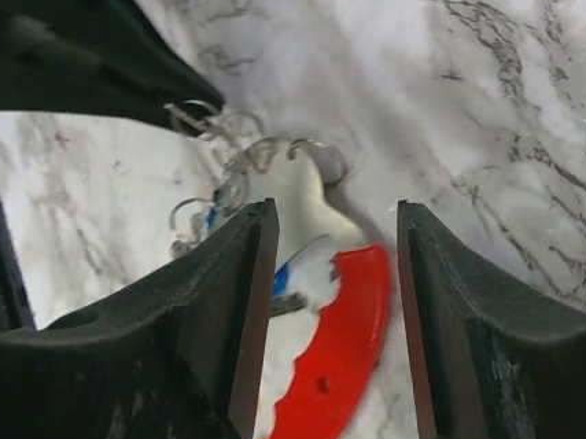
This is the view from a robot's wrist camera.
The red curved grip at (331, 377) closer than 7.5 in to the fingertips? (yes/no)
Yes.
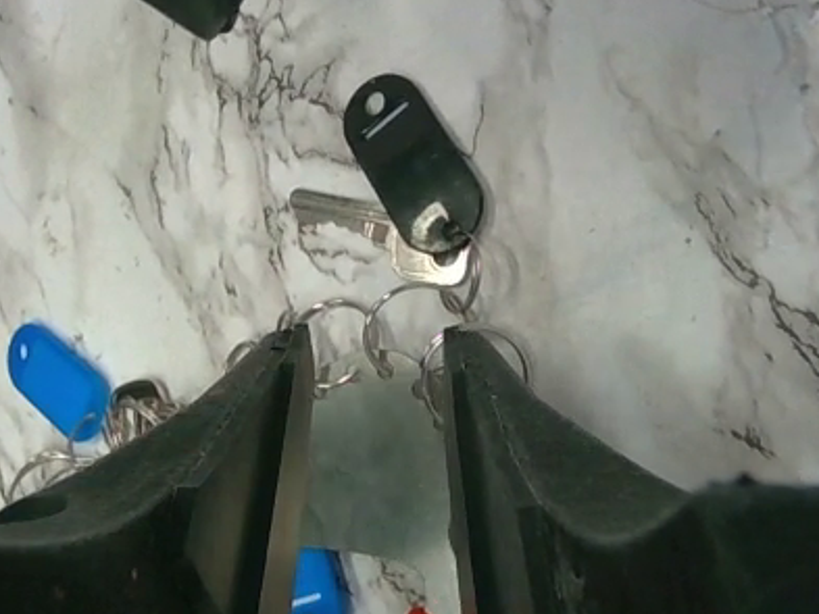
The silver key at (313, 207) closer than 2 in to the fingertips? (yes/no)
No.
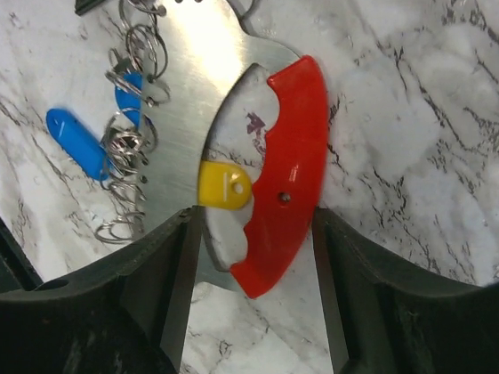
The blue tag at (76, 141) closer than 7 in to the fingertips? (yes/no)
Yes.
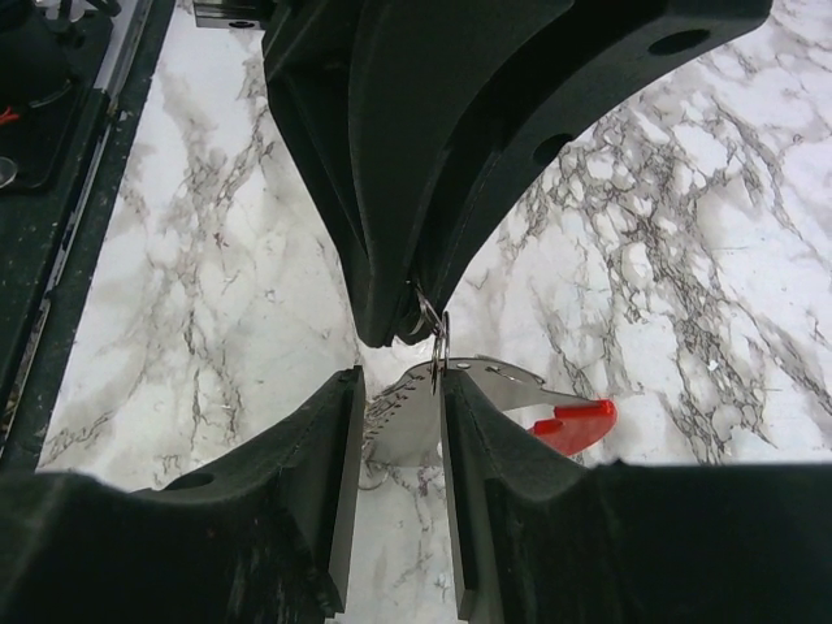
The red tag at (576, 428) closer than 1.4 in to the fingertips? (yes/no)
No.
